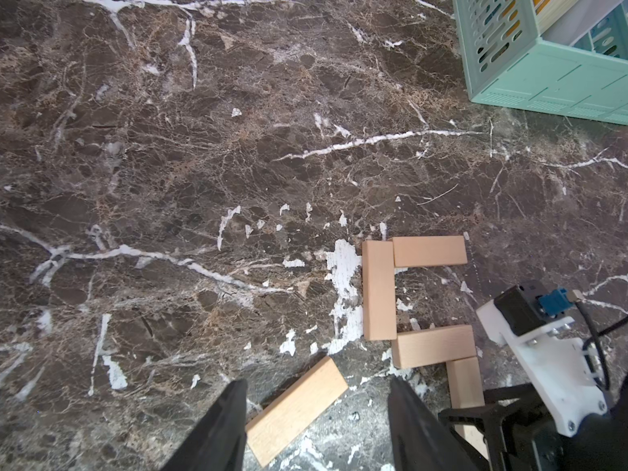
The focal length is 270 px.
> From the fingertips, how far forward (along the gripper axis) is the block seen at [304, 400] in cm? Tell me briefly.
The approach depth from the fingertips to the block seen at [304, 400] is about 8.4 centimetres.
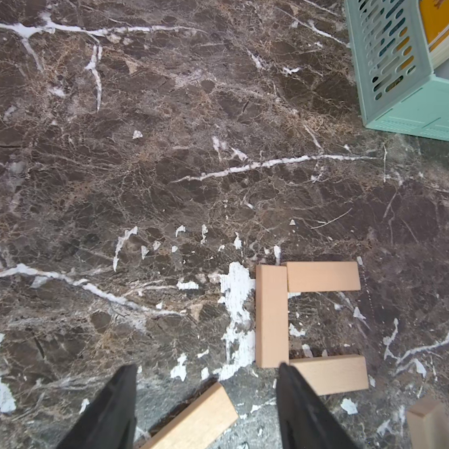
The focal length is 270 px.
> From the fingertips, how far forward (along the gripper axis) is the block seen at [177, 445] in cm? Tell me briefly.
The approach depth from the fingertips to the block seen at [177, 445] is about 5.8 centimetres.
